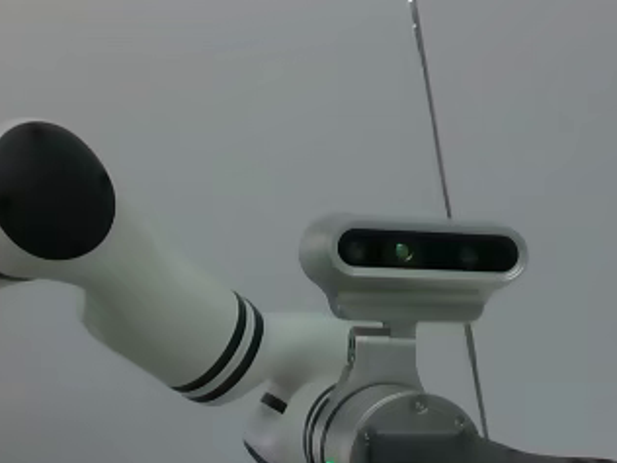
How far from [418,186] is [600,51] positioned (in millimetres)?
163

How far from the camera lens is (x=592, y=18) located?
85.7 cm

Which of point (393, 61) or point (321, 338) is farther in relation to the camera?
point (393, 61)

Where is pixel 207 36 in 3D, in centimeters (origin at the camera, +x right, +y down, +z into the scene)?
(-7.1, -13.9, 85.3)

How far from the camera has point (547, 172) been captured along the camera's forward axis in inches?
33.87

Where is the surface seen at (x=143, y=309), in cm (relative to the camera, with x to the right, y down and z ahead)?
(-7.1, 3.4, 51.2)

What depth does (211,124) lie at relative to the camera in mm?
856

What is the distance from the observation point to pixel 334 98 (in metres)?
0.86

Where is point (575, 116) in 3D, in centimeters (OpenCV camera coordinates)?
(19.4, -8.4, 85.9)

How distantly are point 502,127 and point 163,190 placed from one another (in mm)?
250

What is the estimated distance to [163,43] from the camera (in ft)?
2.80

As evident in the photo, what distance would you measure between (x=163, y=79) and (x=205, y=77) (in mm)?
30

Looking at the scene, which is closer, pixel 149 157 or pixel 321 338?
pixel 321 338

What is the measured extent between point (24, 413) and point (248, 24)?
1.065 feet

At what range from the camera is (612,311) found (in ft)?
2.83

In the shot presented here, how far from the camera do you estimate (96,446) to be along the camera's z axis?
866 mm

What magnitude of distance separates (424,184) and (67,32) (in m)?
0.28

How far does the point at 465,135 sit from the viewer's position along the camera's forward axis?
85.9 cm

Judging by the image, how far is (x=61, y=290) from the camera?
86.3 centimetres

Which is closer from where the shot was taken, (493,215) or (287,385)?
(287,385)

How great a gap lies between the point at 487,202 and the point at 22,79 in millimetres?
343
